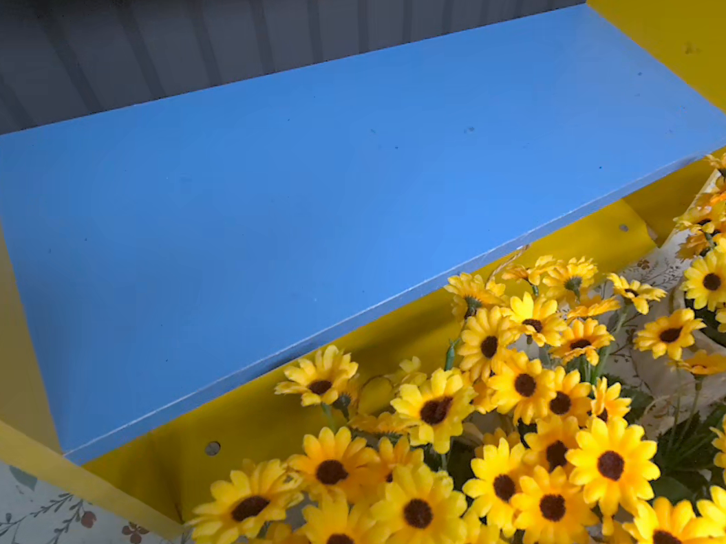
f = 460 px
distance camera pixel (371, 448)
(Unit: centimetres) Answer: 23
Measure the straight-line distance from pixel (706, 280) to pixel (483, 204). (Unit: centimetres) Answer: 17
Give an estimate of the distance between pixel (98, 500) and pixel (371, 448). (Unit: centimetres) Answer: 13
